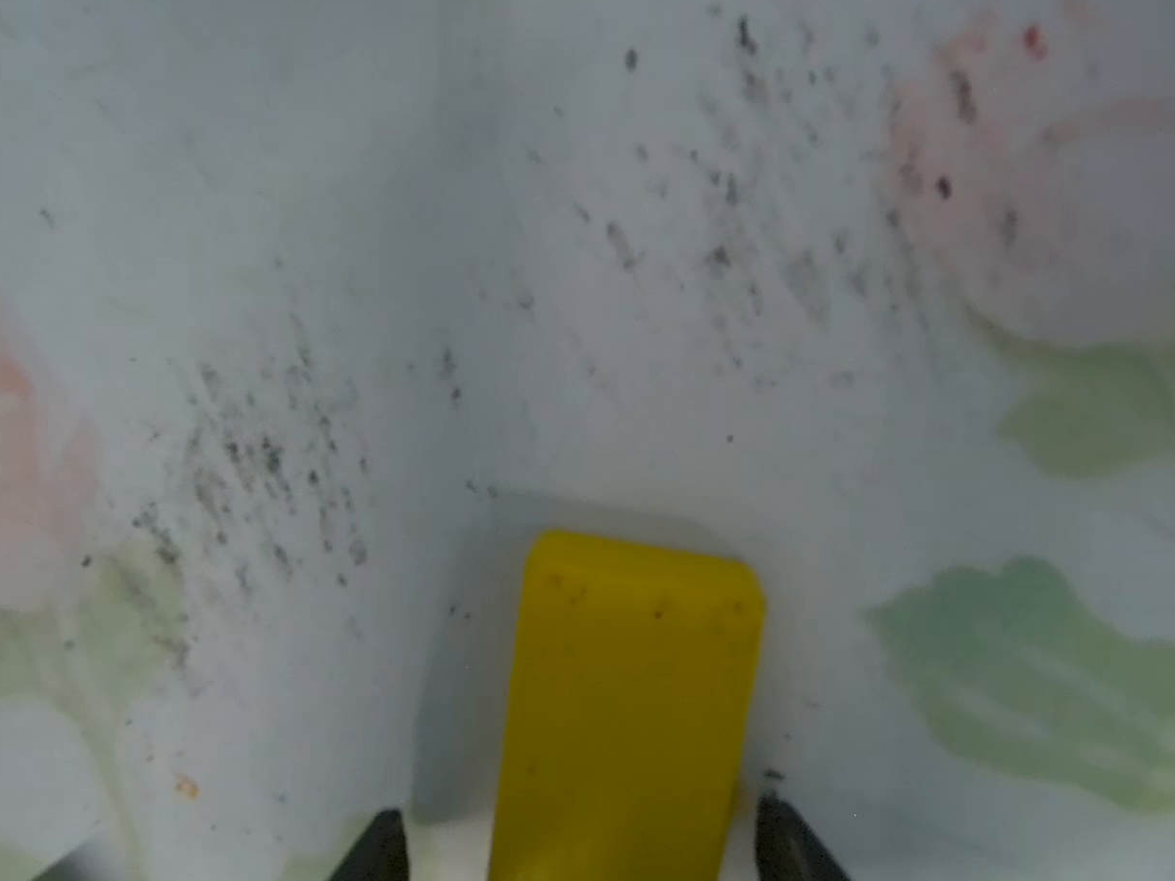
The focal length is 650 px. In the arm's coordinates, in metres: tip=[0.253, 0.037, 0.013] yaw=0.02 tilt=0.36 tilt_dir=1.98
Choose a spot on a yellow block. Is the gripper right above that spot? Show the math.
Yellow block: pixel (632, 644)
Going straight down, the gripper lands at: (589, 827)
Error right in the image ≈ 0.006 m
Error up in the image ≈ 0.031 m
Image right, in the arm's axes = (cos(yaw), sin(yaw)) = (cos(0.02), sin(0.02)) = (1.000, 0.020)
Image up, in the arm's axes = (-sin(yaw), cos(yaw)) = (-0.020, 1.000)
Move = error right × image right + error up × image up = 0.006 × (1.000, 0.020) + 0.031 × (-0.020, 1.000) = (0.005, 0.031) m
New position = tip + move = (0.253, 0.037) + (0.005, 0.031) = (0.258, 0.068) m
Distance to move = √(0.005² + 0.031²) = 0.031 m
Lined up (within 0.02 m)? 0.031 ≥ 0.02, so no
